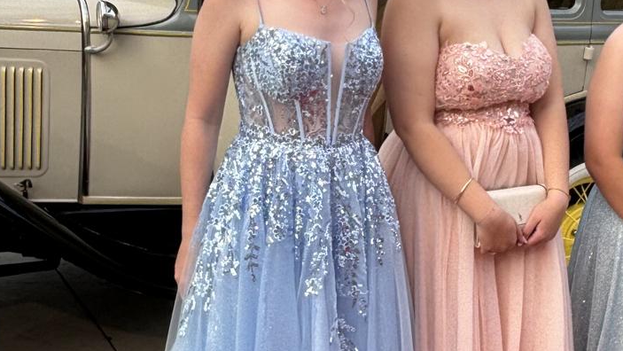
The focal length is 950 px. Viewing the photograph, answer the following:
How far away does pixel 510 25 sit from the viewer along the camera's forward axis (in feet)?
7.63

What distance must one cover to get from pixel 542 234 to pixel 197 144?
85 centimetres

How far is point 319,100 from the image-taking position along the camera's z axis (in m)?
2.13

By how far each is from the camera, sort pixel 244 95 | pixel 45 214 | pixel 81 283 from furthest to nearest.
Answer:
pixel 81 283, pixel 45 214, pixel 244 95

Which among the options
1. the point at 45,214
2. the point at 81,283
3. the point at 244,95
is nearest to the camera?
the point at 244,95

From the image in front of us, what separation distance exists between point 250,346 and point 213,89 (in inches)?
22.1

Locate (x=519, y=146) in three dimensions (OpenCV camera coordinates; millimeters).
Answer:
(519, -71, 2343)

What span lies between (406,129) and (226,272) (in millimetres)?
558

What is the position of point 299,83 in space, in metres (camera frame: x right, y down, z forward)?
(-0.02, -0.20, 2.08)

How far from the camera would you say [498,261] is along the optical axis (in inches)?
92.8

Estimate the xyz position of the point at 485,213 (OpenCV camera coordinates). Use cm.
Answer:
(41, 9, 221)

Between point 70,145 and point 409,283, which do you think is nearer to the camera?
point 409,283

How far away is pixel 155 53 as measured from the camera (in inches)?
139

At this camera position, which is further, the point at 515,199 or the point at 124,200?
the point at 124,200

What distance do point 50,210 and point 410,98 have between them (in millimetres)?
1915

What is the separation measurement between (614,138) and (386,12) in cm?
68

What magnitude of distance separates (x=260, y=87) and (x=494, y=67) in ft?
1.88

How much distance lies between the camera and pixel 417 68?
2258mm

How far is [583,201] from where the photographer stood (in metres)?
4.23

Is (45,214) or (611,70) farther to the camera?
(45,214)

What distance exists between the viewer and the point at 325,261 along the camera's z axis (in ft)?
6.89

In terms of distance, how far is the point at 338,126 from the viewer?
7.12 feet

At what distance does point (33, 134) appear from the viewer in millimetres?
3665
